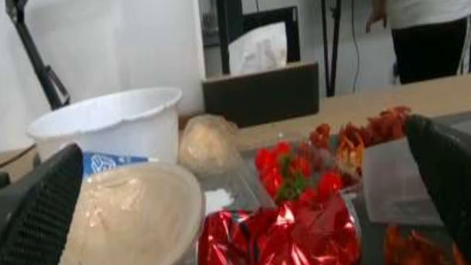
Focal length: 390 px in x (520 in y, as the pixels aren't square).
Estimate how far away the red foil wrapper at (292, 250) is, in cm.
30.1
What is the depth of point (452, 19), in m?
1.67
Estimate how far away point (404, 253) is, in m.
0.31
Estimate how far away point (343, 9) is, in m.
2.90
